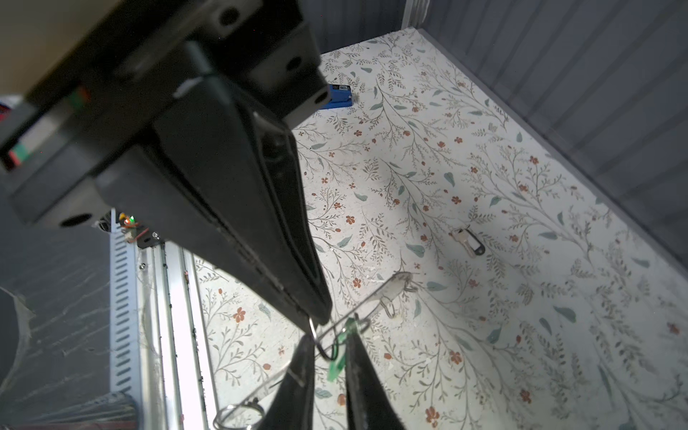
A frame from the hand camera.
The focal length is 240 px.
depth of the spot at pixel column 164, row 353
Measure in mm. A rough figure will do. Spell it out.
three hundred forty-four millimetres
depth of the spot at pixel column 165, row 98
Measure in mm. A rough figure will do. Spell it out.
sixty millimetres
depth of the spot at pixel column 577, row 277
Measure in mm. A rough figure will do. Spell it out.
three hundred eighty millimetres
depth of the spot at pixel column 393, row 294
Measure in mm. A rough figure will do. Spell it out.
three hundred seventy-two millimetres
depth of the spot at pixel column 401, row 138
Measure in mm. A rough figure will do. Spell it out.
five hundred seventeen millimetres
